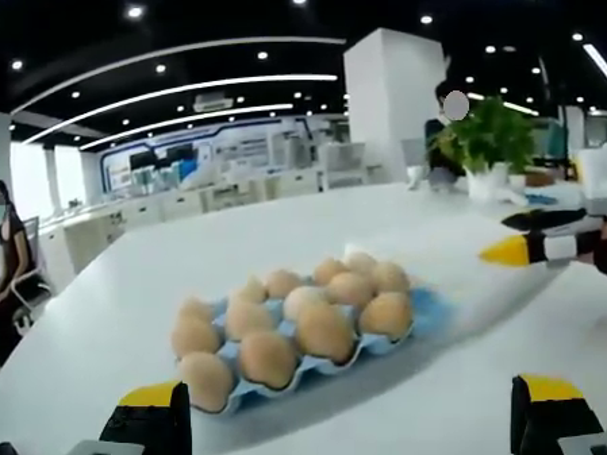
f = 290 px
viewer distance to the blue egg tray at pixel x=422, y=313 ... 23.0 cm
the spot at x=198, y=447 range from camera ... 14.5 cm
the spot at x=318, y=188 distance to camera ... 308.1 cm
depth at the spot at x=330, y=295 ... 24.8 cm
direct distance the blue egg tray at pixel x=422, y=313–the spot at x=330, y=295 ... 8.4 cm
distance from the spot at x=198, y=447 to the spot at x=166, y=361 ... 12.2 cm
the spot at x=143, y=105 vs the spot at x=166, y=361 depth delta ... 494.4 cm
